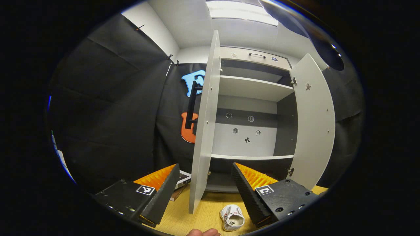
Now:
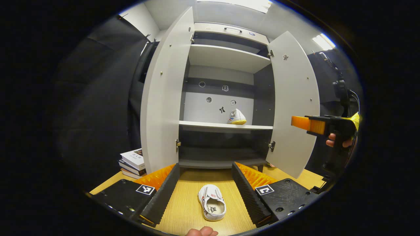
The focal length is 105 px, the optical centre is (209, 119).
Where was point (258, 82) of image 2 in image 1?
[281, 110]
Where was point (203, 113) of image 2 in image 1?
[230, 143]
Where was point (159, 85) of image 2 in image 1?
[204, 132]
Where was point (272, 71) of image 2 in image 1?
[295, 101]
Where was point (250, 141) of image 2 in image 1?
[271, 168]
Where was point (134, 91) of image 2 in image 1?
[160, 115]
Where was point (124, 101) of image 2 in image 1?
[150, 124]
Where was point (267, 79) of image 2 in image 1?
[290, 108]
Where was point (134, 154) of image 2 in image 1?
hidden
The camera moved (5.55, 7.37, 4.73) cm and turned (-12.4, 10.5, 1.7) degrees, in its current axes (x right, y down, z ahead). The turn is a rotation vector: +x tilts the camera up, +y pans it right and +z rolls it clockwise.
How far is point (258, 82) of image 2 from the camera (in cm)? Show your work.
Match in image 1: (281, 110)
Lens distortion: too large to triangulate
Estimated depth ≈ 65.8 cm
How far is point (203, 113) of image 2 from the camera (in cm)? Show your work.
Match in image 1: (230, 143)
Lens distortion: small
Without the rotation = (230, 143) rotated by (12.4, -10.5, -1.7) degrees = (210, 119)
Disparity in x = 210 - 203 = 7 px, too small to triangulate
Estimated depth ≈ 70.2 cm
